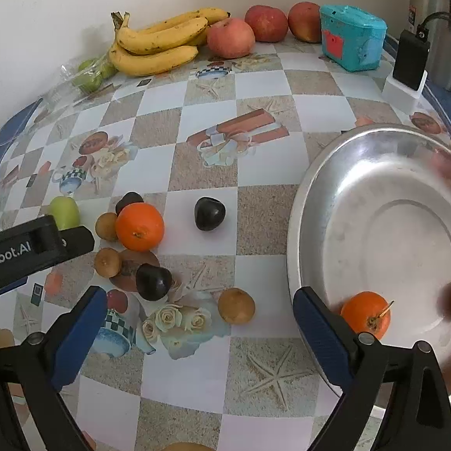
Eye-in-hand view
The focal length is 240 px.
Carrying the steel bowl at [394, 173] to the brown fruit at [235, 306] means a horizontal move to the left in the frame.
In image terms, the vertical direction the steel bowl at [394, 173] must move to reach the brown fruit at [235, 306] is down.
